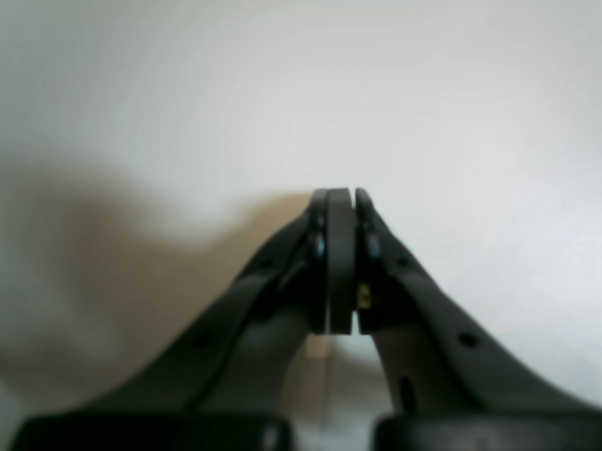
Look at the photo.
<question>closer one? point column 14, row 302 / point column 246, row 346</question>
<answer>The closer one is point column 246, row 346.</answer>
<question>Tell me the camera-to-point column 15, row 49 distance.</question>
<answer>0.179 meters or so.</answer>
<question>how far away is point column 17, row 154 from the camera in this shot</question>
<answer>Around 0.175 meters.</answer>
